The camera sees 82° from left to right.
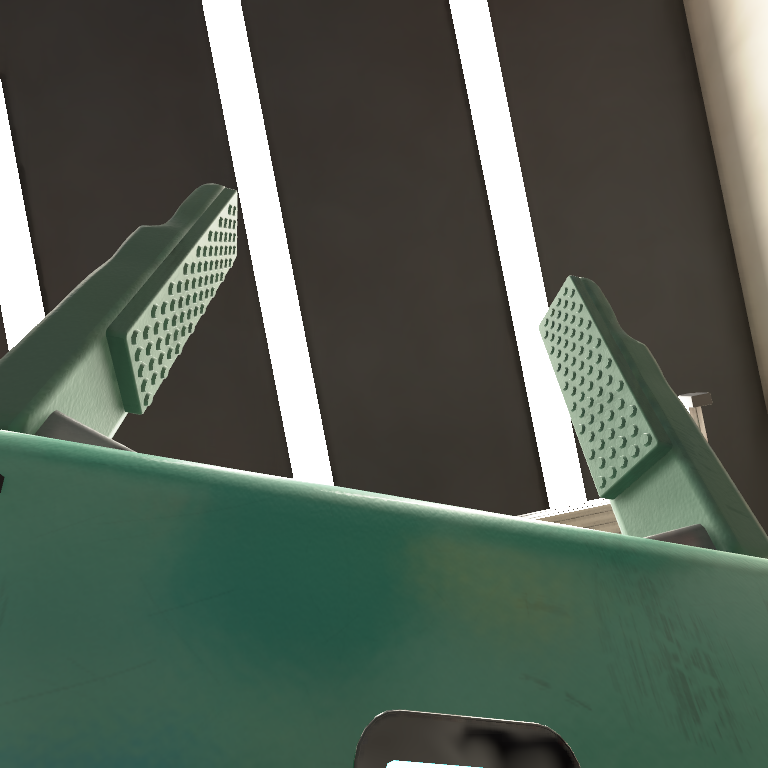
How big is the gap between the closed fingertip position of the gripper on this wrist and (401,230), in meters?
2.150

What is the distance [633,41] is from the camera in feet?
7.279

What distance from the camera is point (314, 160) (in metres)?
2.157

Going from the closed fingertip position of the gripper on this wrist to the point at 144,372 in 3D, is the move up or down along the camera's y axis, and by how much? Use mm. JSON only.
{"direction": "down", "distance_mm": 36}

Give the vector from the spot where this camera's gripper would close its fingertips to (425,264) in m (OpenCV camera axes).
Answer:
(0.200, -0.555, 2.024)

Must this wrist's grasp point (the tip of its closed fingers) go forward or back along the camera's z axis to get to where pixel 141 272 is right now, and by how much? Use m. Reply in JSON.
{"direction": "back", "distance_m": 0.053}

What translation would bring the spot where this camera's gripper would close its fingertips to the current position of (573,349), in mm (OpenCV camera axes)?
(50, 28, -12)

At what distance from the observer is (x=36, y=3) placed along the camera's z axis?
212.6 centimetres

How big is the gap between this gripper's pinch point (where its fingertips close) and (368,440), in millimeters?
2027

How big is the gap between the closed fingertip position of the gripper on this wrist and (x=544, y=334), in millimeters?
53

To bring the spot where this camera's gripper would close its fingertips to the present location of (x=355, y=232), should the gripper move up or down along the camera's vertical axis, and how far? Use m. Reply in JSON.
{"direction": "up", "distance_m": 0.710}

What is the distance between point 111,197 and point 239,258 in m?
0.683

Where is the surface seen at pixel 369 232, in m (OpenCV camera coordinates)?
(-0.072, -0.749, 2.159)

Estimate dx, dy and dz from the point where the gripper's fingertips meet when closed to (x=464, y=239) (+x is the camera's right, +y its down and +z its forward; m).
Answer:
(0.395, -0.681, 2.033)

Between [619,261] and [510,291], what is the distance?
0.588m

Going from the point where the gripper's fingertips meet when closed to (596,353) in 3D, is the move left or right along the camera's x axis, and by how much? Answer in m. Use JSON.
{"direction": "right", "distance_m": 0.051}

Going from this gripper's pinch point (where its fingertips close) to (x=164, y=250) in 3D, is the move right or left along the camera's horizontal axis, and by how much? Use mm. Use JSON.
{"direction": "left", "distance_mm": 54}

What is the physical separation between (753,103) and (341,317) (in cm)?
211.0

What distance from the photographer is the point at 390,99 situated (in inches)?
85.58

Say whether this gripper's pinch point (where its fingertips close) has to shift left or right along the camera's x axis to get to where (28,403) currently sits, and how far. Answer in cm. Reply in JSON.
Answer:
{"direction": "left", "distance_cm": 5.6}
